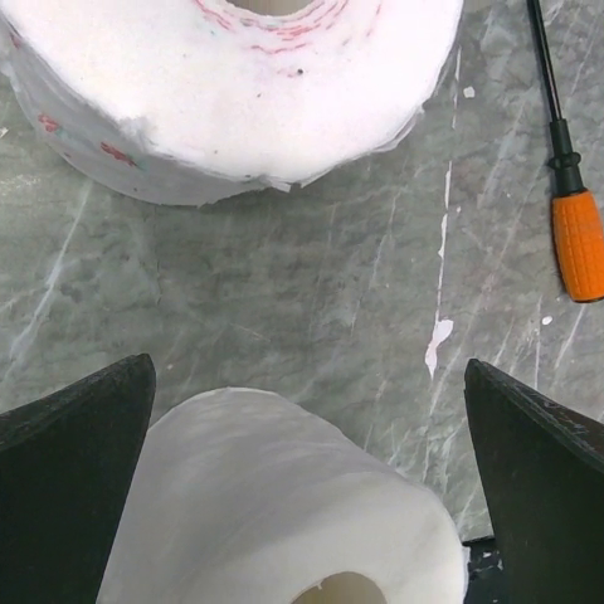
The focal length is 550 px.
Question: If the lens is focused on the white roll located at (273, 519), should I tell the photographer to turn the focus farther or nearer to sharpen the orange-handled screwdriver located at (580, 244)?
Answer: farther

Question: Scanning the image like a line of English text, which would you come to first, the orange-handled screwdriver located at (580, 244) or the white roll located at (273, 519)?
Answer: the white roll

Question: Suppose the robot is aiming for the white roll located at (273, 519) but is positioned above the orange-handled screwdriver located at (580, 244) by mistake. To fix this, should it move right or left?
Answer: left

